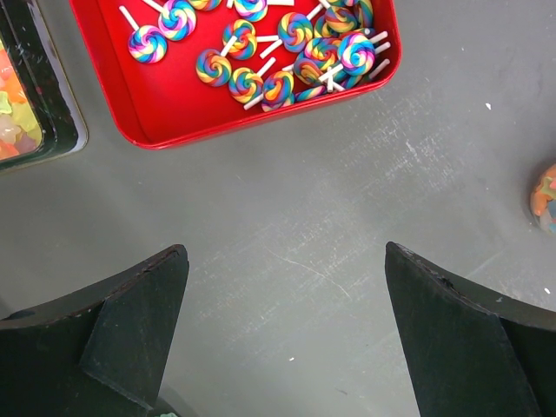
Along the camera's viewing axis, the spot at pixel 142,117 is 25cm out.
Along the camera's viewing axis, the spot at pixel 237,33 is 24cm out.
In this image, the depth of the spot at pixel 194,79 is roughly 25cm.
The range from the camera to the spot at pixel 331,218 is 29cm.
